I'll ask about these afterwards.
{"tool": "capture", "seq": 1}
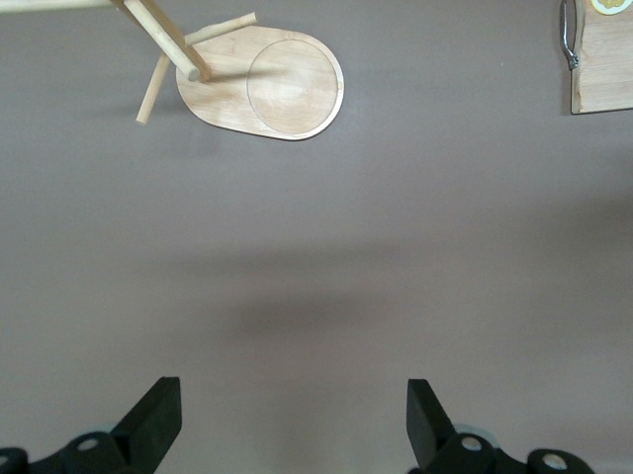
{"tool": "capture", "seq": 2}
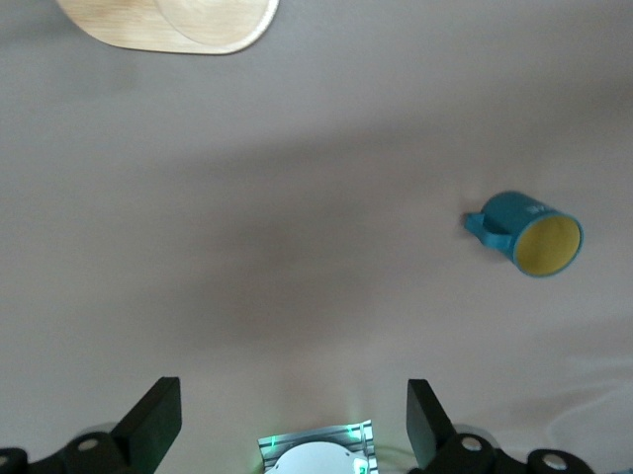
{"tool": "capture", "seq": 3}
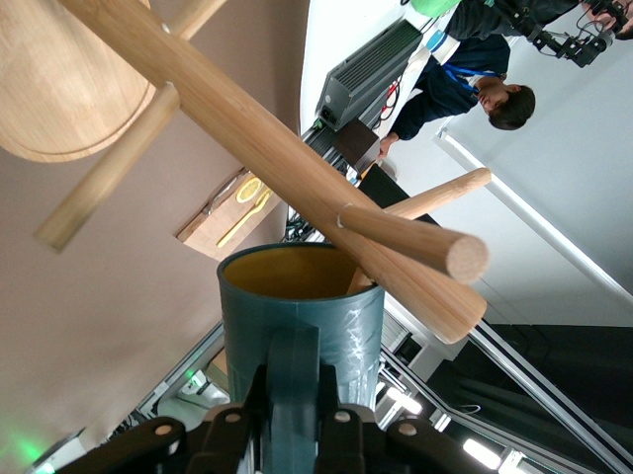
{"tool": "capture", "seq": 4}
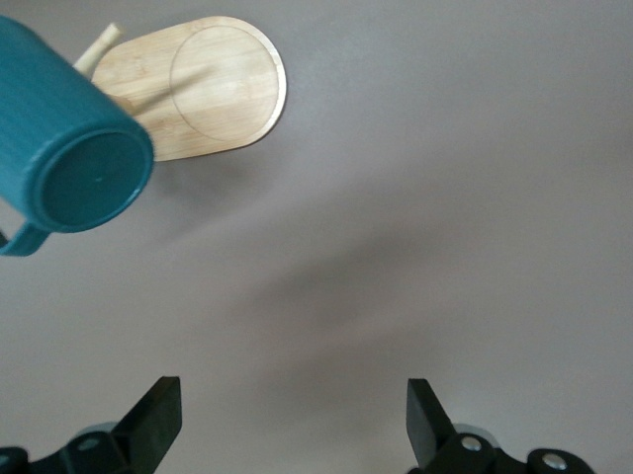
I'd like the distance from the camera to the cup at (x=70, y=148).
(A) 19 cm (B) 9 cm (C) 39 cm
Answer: (A) 19 cm
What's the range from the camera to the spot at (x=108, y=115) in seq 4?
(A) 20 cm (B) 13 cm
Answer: (A) 20 cm
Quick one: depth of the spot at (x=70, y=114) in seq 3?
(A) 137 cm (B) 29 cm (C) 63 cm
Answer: (B) 29 cm
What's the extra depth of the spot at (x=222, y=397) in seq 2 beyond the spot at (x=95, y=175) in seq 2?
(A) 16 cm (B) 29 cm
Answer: (A) 16 cm
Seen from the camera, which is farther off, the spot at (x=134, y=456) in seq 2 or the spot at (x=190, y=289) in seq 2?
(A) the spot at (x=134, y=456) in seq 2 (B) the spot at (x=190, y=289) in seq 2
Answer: (B) the spot at (x=190, y=289) in seq 2
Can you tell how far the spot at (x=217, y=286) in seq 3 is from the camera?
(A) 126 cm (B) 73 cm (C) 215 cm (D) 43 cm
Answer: (A) 126 cm
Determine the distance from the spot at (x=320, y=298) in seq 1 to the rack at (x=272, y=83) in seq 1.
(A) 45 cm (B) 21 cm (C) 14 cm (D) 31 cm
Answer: (D) 31 cm
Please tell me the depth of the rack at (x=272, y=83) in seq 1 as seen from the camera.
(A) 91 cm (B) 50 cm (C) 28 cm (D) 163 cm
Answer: (B) 50 cm
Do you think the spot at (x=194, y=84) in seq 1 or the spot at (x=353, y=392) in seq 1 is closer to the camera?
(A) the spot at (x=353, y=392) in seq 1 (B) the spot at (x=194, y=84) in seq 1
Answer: (B) the spot at (x=194, y=84) in seq 1
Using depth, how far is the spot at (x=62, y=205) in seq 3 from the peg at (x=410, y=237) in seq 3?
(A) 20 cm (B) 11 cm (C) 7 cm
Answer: (B) 11 cm
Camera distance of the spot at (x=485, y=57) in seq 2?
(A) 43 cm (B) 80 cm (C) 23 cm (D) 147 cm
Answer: (A) 43 cm
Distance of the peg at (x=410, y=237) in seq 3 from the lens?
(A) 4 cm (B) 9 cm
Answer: (B) 9 cm
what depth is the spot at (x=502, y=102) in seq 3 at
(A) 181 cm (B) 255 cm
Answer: (A) 181 cm
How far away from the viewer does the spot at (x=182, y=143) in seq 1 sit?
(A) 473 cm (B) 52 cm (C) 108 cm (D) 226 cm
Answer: (B) 52 cm
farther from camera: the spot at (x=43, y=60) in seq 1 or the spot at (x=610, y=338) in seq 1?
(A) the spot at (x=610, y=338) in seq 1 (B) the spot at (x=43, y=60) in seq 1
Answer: (A) the spot at (x=610, y=338) in seq 1
